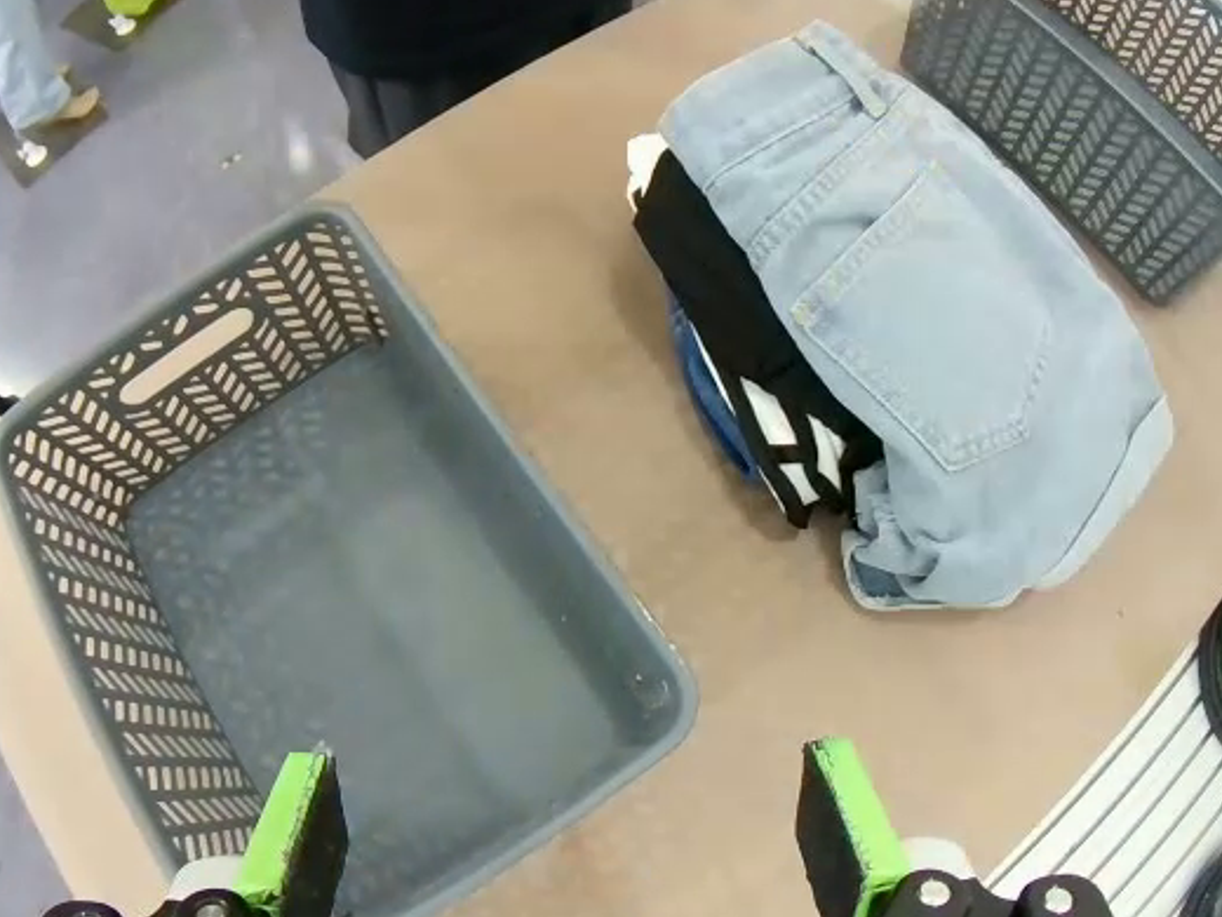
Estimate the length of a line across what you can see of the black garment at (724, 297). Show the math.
Real size ≈ 20.2 cm
Opposite edges: (652, 176), (852, 509)
Size in the image = √((852 − 652)² + (509 − 176)²) = 388 px
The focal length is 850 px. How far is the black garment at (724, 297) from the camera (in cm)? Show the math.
Depth = focal length × real size / size in the image = 850 × 20.2 / 388 = 44.3 cm
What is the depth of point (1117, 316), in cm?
36.6
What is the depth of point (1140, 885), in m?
0.489
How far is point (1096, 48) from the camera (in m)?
0.555
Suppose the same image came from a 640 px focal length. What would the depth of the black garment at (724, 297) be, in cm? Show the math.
Depth = focal length × real size / size in the image = 640 × 20.2 / 388 = 33.3 cm
